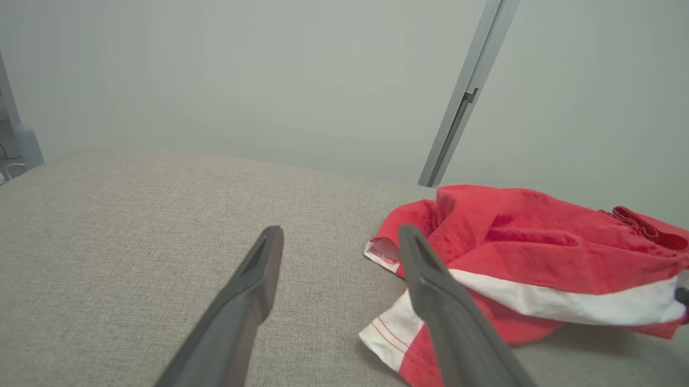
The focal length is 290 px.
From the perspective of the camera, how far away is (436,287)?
0.075 metres

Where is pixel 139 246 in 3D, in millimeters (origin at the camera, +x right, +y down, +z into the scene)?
(-166, 43, 231)

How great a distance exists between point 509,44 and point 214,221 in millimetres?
715

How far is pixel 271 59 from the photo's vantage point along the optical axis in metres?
0.619

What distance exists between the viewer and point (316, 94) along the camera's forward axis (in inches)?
26.02

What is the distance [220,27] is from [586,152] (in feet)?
3.135

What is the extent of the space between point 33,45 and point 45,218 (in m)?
0.580

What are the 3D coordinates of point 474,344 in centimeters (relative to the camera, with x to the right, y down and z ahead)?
(2.8, 3.2, 6.0)

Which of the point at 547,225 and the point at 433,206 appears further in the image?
the point at 433,206

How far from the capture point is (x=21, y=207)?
0.833 ft

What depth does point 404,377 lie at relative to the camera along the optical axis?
0.565ft

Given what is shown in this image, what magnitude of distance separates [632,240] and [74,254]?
0.448m

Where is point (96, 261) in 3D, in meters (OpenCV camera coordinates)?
(-0.186, 0.051, 0.211)

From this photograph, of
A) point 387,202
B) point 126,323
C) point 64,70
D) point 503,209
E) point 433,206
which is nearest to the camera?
point 126,323

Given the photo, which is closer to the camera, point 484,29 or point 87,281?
point 87,281

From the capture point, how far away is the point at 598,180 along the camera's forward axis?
83.1 centimetres

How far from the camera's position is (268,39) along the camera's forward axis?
600mm

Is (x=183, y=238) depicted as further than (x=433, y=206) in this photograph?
No

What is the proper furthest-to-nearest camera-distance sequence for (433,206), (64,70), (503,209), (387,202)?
(64,70)
(387,202)
(433,206)
(503,209)

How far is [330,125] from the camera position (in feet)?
2.290

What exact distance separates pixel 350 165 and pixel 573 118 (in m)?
0.583

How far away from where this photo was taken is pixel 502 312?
0.204 m

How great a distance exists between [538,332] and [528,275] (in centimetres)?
4.9
